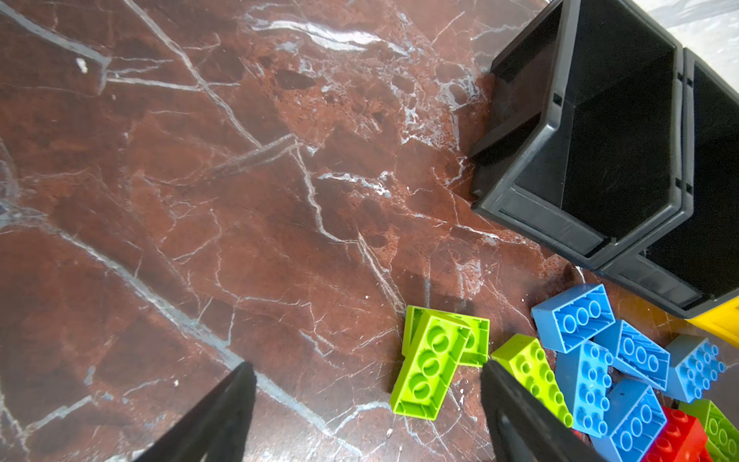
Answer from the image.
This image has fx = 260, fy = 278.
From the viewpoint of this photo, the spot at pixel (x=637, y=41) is 22 cm away.
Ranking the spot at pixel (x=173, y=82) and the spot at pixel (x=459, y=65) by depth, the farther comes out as the spot at pixel (x=459, y=65).
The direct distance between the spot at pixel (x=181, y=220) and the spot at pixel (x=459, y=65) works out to 25 cm.
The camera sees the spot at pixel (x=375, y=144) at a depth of 20 cm.
